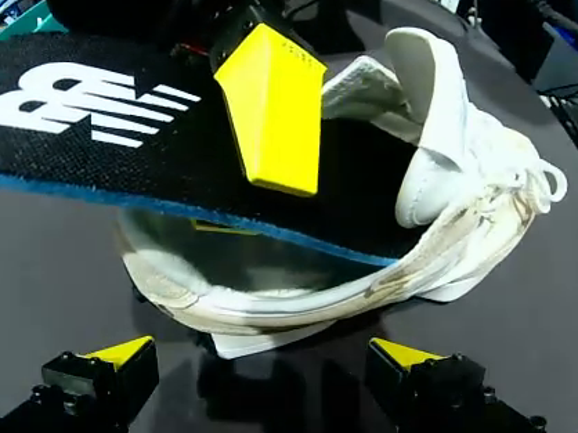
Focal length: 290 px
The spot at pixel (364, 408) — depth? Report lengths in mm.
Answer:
149
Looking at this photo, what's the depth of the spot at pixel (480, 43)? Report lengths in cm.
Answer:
34
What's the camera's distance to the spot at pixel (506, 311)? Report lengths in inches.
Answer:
7
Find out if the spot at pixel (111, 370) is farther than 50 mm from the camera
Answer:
Yes.
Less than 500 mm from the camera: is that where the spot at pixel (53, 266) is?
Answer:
Yes.
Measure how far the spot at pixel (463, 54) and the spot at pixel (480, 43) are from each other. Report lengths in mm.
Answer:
87
